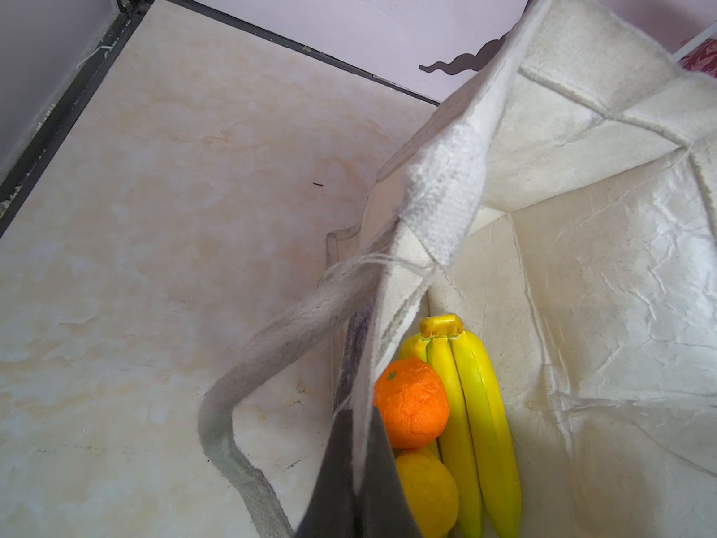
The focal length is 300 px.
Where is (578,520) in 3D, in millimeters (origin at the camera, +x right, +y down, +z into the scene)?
(165, 176, 235)

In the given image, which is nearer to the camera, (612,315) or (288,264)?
(612,315)

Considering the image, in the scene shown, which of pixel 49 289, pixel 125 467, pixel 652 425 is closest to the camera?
pixel 652 425

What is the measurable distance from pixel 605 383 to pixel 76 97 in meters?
0.60

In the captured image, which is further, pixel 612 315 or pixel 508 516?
pixel 508 516

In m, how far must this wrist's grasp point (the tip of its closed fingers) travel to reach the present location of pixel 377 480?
0.03

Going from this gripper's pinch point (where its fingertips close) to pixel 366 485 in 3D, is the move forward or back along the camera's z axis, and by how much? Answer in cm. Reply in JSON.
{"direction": "back", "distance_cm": 2.8}

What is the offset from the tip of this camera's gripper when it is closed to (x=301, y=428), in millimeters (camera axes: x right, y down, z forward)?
(-52, 95, 195)

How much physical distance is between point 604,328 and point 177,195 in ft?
1.38

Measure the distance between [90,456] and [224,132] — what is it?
335 mm

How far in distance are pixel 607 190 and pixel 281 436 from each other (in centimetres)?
32.4

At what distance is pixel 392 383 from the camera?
10.62 inches

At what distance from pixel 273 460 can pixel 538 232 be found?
308 mm

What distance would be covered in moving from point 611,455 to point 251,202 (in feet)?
1.30

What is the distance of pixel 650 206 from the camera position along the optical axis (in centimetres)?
19.2

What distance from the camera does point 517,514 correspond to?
25.6cm

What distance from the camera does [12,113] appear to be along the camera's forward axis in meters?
0.32

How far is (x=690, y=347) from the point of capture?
0.20 m

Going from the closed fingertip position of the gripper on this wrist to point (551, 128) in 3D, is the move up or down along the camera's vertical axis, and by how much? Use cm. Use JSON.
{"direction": "up", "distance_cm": 11.7}

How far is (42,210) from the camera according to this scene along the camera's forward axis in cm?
28.0

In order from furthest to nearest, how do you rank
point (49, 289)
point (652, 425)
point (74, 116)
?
1. point (74, 116)
2. point (49, 289)
3. point (652, 425)

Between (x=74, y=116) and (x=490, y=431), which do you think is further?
(x=74, y=116)

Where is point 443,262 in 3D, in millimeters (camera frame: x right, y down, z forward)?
(24, -2, 85)

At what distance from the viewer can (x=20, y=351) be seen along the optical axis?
241 millimetres

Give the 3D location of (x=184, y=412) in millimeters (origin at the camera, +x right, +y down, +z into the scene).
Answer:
(-153, 118, 265)

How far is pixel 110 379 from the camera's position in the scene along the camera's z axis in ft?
0.84

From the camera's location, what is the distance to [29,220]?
0.27 metres
